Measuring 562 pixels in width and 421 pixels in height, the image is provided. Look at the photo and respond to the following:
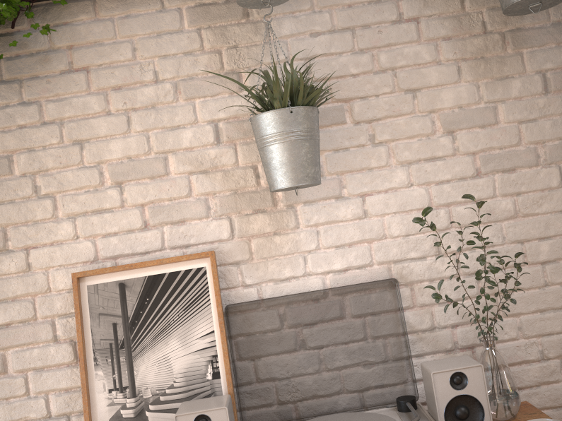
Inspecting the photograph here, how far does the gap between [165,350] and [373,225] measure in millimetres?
700

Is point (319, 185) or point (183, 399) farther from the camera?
point (319, 185)

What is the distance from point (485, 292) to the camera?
1.67 m

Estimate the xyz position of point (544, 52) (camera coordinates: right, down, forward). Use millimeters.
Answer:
(798, -478, 1878)

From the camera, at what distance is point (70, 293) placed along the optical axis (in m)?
1.85

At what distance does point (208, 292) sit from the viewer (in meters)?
1.79

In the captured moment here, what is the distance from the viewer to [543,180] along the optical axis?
6.12 feet

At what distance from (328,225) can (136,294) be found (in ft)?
1.94

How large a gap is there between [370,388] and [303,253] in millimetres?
435

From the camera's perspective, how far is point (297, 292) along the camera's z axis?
6.07 ft

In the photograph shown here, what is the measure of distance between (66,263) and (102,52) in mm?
635

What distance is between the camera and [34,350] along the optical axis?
1842mm

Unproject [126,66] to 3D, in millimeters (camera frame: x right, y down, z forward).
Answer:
(-460, -430, 1871)

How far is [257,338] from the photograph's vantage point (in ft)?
6.00

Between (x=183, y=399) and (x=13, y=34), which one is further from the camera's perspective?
(x=13, y=34)

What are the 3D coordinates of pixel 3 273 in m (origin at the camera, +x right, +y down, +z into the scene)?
(-0.81, 0.18, 1.85)

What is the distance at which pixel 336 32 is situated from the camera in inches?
73.9

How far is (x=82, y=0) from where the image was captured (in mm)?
1875

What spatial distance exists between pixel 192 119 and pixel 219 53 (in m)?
0.21

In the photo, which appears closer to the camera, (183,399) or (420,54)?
(183,399)

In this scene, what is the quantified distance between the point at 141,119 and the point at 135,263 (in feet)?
1.39
